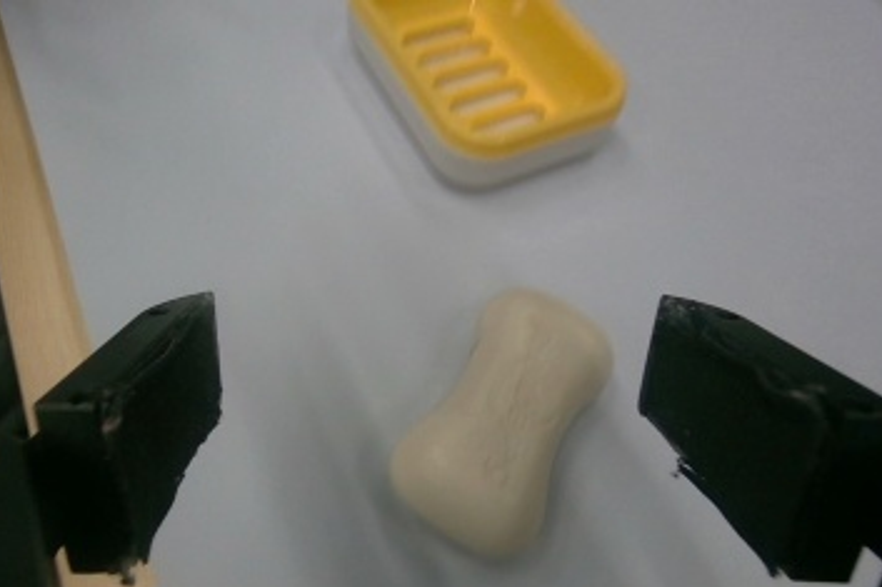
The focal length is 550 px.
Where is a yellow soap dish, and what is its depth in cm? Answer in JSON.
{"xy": [503, 83], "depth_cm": 27.3}
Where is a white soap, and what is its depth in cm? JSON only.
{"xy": [475, 455], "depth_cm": 16.9}
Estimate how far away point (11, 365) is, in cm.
24.3
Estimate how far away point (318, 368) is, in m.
0.210
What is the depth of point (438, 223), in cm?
24.5
